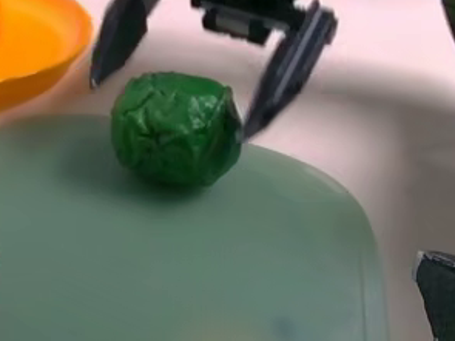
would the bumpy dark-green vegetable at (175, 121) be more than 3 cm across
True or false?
true
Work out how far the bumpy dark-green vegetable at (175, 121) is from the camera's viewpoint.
It's roughly 27.6 cm from the lens.
